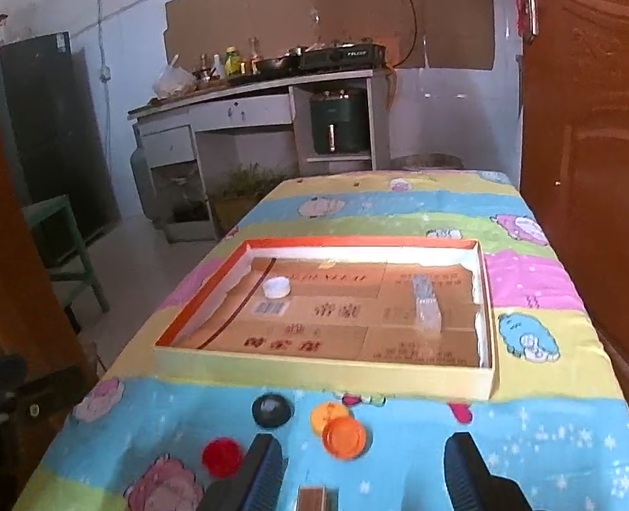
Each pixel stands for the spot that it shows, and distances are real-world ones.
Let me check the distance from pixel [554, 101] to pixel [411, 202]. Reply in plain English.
Approximately 389 mm.
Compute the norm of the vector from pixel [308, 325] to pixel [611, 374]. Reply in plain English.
Straight line: 295 mm.
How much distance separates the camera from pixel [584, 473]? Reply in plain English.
About 206 mm from the camera.
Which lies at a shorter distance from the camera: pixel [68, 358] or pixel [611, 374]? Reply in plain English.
Pixel [611, 374] is closest.
